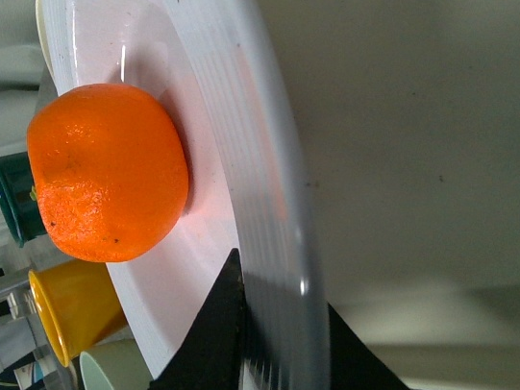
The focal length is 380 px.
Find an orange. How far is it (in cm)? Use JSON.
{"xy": [107, 160], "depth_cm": 12.8}
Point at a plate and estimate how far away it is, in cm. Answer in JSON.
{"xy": [156, 14], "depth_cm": 13.9}
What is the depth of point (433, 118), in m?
0.09
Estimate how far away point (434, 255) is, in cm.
10.2
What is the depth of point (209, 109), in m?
0.07
